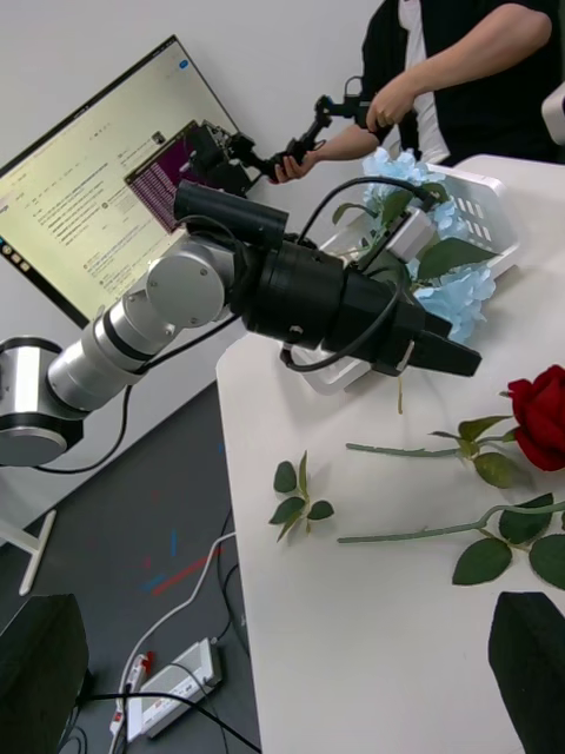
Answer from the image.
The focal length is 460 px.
the serrated leaf seen at (482, 561) span across ... 5 cm
camera range to the red rose ... 41 cm
the white slotted basket distance from viewpoint ... 65 cm
Distance (the red rose seen at (540, 412), the serrated leaf seen at (482, 561)) ... 14 cm
